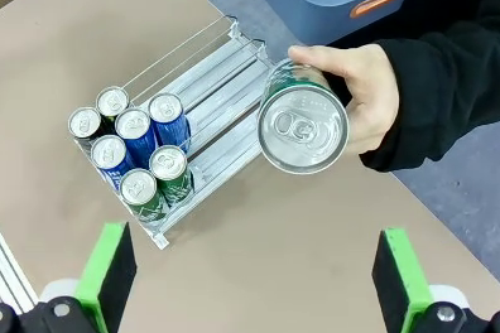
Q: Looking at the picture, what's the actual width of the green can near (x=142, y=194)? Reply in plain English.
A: Probably around 0.047 metres.
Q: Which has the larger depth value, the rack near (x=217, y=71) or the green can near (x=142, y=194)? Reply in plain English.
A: The rack, I'd say.
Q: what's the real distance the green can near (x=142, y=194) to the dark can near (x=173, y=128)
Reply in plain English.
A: Just about 0.118 metres.
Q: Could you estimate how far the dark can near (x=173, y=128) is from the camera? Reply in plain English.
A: 0.664 metres, roughly.
